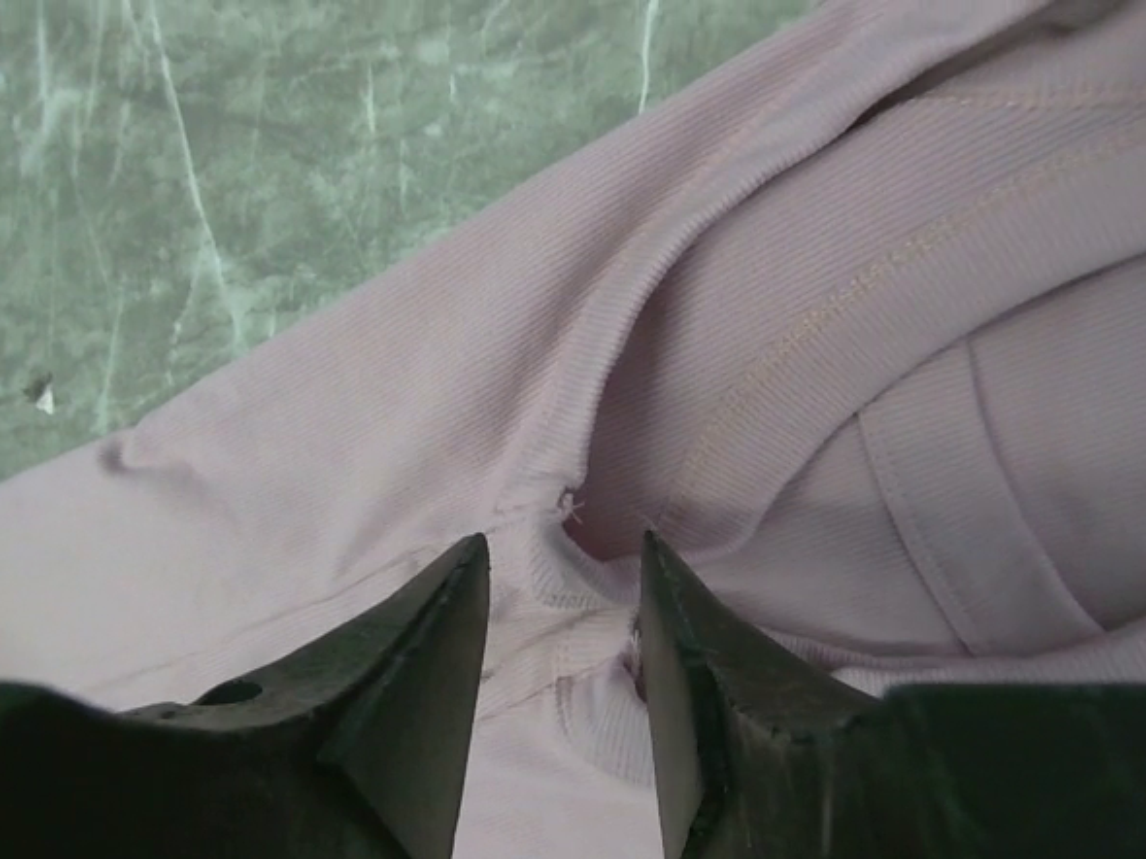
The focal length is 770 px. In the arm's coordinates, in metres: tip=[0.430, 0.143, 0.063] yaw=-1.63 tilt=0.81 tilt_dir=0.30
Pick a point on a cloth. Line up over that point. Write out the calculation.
Cloth: at (842, 325)
Spot straight below the gripper: (623, 520)
Offset right in the image ≈ 0.048 m
Offset up in the image ≈ 0.045 m
Image right, in the arm's axes = (cos(yaw), sin(yaw)) = (cos(-1.63), sin(-1.63)) = (-0.059, -0.998)
Image up, in the arm's axes = (-sin(yaw), cos(yaw)) = (0.998, -0.059)
Move = offset right × image right + offset up × image up = 0.048 × (-0.059, -0.998) + 0.045 × (0.998, -0.059) = (0.042, -0.051) m
Goal = tip + move = (0.430, 0.143) + (0.042, -0.051) = (0.472, 0.092) m
Length of the move = √(0.042² + (-0.051)²) = 0.066 m
Lined up before the move (within 0.02 m)? 0.066 ≥ 0.02, so no
